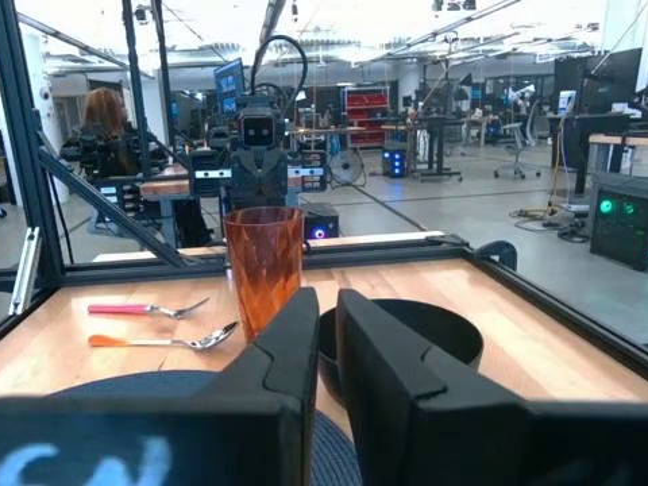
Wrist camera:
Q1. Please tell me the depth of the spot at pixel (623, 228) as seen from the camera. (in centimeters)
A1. Approximately 312.2 cm.

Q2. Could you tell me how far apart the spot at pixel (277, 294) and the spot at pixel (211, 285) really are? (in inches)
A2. Approximately 11.2 in.

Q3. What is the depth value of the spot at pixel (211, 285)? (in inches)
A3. Approximately 29.3 in.

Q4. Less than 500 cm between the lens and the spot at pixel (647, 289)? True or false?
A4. True.

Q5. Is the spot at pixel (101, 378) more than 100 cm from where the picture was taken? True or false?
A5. False.

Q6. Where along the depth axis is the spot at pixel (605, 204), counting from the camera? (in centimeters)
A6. Approximately 323.4 cm.

